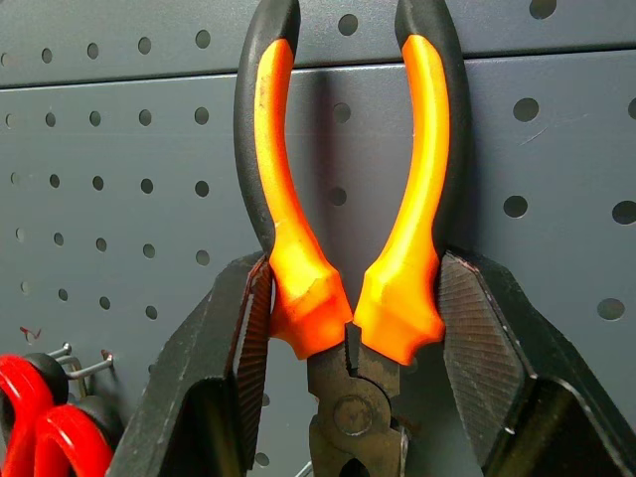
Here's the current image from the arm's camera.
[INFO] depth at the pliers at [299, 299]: 8.6 cm.
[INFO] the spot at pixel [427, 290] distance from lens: 8.6 cm.
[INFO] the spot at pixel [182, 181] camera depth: 14.1 cm.
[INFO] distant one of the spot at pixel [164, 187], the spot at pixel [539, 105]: The spot at pixel [164, 187].
